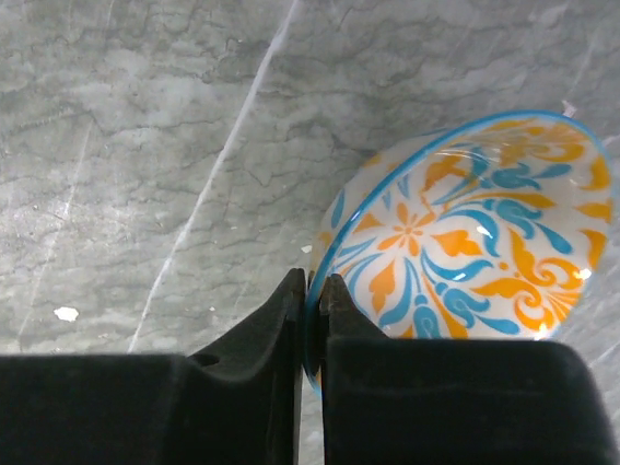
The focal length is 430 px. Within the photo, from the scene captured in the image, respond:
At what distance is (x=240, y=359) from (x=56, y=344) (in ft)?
0.45

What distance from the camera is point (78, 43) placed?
13.3 cm

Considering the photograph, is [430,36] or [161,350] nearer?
[430,36]

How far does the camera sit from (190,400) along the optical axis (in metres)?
0.03

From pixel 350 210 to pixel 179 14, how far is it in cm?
8.2

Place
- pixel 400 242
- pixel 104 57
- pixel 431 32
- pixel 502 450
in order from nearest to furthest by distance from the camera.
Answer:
1. pixel 502 450
2. pixel 104 57
3. pixel 431 32
4. pixel 400 242

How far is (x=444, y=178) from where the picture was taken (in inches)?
6.58

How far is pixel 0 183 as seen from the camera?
0.478 ft

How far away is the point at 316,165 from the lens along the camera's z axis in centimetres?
16.9

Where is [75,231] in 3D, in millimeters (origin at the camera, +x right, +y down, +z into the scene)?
(-84, 0, 159)

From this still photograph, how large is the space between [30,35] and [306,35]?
0.08 meters

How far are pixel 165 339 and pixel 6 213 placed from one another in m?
0.08

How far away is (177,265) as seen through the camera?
0.17 metres

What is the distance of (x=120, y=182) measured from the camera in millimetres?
155

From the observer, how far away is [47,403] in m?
0.03

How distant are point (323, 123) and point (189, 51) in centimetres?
5.2

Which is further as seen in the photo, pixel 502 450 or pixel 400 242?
pixel 400 242

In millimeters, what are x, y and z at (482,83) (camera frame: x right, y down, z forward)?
(71, -61, 171)

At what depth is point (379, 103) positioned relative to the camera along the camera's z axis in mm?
164

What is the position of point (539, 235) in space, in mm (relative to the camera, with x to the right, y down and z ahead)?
(94, 1, 170)

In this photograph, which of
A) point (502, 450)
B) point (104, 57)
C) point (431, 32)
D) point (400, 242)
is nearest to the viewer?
point (502, 450)

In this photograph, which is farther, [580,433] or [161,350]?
[161,350]

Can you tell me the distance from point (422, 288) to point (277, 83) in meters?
0.10
